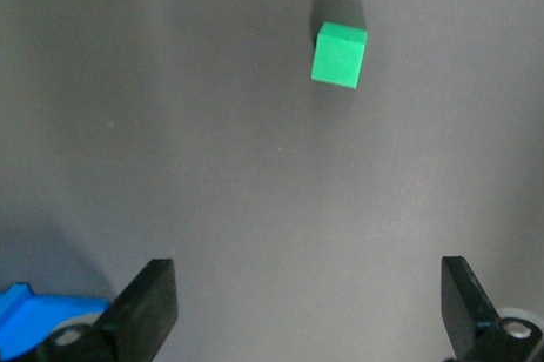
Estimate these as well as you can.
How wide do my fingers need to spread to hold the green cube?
36 millimeters
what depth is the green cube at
332 millimeters
